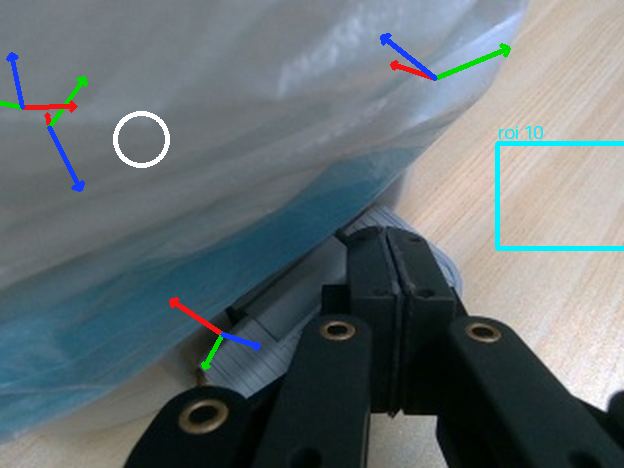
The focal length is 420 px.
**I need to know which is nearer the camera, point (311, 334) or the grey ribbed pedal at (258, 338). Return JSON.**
{"value": "point (311, 334)"}

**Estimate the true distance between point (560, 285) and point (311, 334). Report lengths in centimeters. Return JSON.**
{"value_cm": 9.5}

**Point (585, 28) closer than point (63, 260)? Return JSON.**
{"value": false}

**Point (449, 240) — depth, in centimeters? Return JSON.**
{"value_cm": 13.7}

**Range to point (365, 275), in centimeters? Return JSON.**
{"value_cm": 8.2}

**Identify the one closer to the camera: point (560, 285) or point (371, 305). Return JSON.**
{"value": "point (371, 305)"}

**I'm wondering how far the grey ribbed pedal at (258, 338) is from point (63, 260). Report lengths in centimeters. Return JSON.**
{"value_cm": 5.3}

